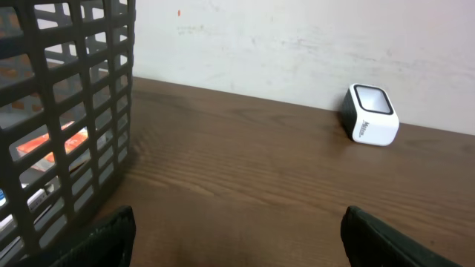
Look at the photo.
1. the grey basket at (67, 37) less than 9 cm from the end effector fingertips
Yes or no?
No
